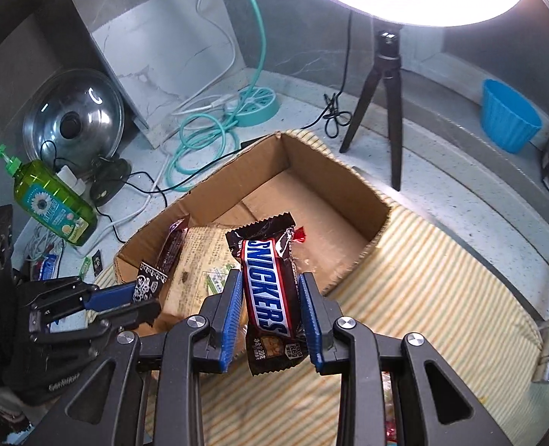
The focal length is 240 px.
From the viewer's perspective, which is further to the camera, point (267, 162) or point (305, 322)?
point (267, 162)

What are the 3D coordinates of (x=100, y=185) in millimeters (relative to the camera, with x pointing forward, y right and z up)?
(445, -419, 88)

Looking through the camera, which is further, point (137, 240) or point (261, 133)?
point (261, 133)

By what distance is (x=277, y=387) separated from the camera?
7.36 inches

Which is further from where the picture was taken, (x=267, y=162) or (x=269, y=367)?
(x=267, y=162)

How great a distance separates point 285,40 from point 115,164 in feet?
1.586

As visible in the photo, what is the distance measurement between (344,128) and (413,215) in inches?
7.18

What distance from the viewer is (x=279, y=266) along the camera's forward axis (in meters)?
0.116

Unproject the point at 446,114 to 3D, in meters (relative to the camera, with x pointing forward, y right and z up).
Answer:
(0.252, 0.259, 0.159)

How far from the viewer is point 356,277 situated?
226mm

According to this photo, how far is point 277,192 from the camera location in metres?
0.291

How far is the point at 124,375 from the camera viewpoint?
47 millimetres

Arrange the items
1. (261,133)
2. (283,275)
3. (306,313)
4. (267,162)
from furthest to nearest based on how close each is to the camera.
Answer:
(261,133) → (267,162) → (283,275) → (306,313)

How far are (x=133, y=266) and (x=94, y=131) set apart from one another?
0.449 m

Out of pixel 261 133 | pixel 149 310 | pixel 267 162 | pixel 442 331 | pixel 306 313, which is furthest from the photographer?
pixel 261 133

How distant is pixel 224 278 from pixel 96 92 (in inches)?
23.79

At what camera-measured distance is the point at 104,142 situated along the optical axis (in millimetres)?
474

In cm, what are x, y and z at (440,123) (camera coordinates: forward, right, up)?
(26.1, 24.9, 14.6)

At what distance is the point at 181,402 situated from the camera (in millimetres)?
43

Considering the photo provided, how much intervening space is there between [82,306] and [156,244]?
0.131m

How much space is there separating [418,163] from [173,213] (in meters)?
0.365

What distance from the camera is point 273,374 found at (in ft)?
0.637

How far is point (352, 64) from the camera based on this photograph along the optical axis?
0.311 metres
